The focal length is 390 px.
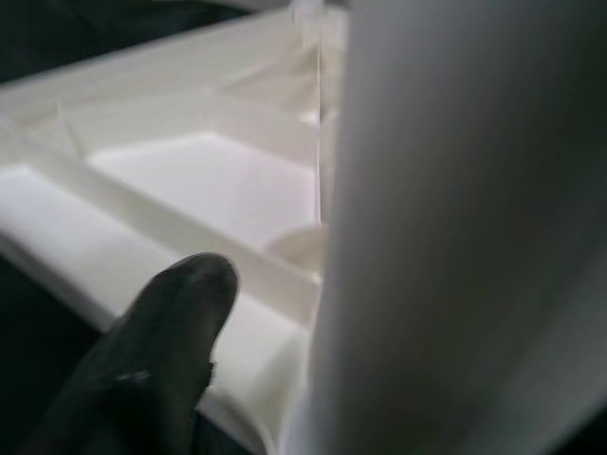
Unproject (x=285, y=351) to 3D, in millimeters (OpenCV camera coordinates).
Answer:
(-6, 41, 124)

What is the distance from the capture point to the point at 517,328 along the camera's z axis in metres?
0.104

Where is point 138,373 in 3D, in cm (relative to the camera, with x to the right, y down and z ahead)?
(-2.4, 2.2, 5.7)

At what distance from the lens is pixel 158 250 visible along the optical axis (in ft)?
0.551

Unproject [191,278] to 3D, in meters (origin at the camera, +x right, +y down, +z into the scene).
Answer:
(-0.023, 0.011, 0.078)

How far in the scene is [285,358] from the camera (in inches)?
4.76

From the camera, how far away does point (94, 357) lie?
65mm

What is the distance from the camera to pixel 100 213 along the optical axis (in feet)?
0.565

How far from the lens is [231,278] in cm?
9.0

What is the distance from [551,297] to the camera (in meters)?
0.104

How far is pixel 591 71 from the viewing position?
0.113 m

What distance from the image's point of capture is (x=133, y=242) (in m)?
0.167
